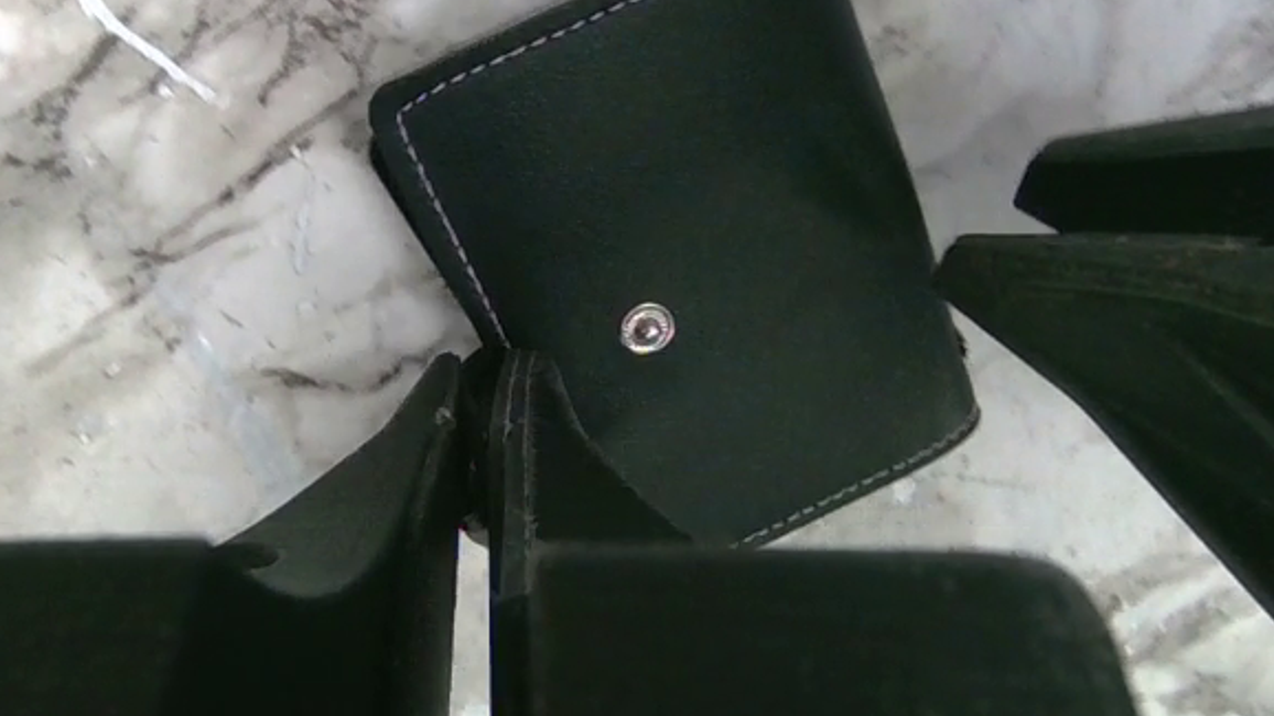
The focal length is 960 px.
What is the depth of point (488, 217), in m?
0.143
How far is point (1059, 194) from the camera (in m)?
0.157
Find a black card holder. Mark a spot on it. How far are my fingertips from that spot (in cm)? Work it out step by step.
Where the fingertips would meet: pixel (486, 373), depth: about 14.9 cm
Black card holder: pixel (644, 164), depth: about 14.5 cm
Forward = object depth - fingertip depth = 14.5 - 14.9 = -0.4 cm
Right of the fingertips: about 2.4 cm
Down from the fingertips: about -3.2 cm
Distance = sqrt(forward^2 + right^2 + down^2) = sqrt((-0.4)^2 + 2.4^2 + (-3.2)^2) = 4.0 cm
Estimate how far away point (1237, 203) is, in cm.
13.5
